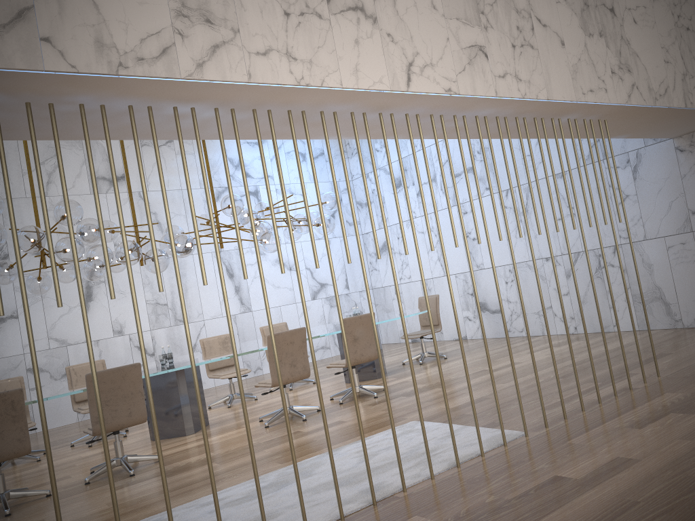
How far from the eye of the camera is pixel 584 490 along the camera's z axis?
3.27m

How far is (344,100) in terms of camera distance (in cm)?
385

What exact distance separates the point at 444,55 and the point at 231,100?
1582 mm

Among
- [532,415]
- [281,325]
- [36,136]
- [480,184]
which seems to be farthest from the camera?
[480,184]

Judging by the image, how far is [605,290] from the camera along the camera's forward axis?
8.91 metres

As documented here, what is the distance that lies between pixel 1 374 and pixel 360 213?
7608 mm

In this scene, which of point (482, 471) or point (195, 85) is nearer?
point (195, 85)

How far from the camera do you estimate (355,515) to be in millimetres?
3525

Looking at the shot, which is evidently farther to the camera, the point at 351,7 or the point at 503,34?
the point at 503,34

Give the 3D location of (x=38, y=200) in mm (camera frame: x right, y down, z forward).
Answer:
(-5095, -990, 9919)

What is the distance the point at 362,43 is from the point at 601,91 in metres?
2.58

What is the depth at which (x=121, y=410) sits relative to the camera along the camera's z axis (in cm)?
559

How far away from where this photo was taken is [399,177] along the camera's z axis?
1233 cm

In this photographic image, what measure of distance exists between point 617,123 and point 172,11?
15.9 feet

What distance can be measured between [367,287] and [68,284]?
780cm

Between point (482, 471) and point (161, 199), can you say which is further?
point (161, 199)

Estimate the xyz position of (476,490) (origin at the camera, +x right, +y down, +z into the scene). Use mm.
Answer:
(767, 1362, 3569)

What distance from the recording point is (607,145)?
8627 mm

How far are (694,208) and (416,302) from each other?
5734mm

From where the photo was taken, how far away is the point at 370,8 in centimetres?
382

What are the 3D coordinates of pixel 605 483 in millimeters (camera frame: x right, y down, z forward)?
(1420, 1229, 3317)

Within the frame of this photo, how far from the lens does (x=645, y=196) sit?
8.26 m

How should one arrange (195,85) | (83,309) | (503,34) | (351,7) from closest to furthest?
(83,309), (195,85), (351,7), (503,34)
